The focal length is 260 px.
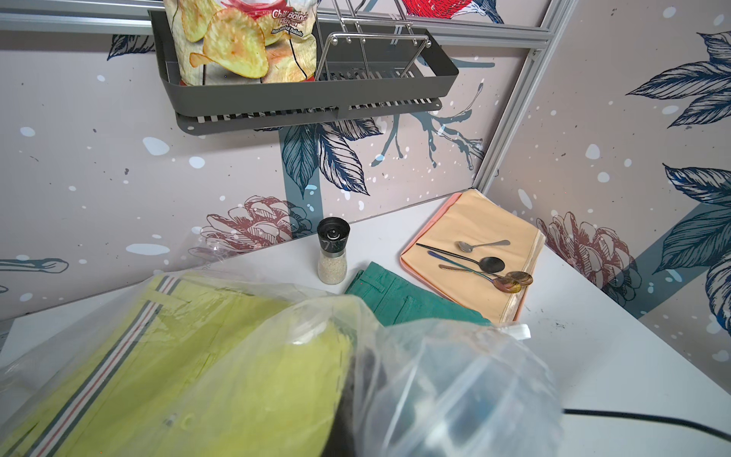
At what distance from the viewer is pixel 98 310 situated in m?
0.46

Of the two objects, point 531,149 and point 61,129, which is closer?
point 61,129

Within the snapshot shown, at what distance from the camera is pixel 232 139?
1.571 feet

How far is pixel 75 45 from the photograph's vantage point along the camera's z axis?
32.2 cm

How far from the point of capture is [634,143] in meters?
0.55

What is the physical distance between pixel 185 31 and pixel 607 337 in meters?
0.84

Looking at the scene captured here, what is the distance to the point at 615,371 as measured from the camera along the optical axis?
18.86 inches

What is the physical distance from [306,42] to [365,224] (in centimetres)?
44.0

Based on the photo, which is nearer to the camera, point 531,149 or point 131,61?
point 131,61

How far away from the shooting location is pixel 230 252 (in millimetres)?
602

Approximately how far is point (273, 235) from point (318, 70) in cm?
40.3

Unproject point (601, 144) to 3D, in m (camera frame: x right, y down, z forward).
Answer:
(0.558, -0.173, 0.601)

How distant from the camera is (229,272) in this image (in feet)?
1.79

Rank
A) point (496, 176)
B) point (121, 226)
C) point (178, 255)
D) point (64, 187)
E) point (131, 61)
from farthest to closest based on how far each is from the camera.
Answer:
point (496, 176) > point (178, 255) > point (121, 226) > point (64, 187) > point (131, 61)

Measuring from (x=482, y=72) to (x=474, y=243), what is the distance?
1.369 ft

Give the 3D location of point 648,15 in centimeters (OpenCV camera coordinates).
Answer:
(55.0, -37.5, 49.3)

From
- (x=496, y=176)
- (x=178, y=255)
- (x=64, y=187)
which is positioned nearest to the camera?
(x=64, y=187)

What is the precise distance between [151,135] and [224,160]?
110mm

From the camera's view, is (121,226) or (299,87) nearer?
(299,87)

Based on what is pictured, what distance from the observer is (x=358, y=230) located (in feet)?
2.22

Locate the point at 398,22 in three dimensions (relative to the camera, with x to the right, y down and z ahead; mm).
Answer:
(57, -310, 422)

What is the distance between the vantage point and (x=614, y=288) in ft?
2.11

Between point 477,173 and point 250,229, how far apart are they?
2.488 feet
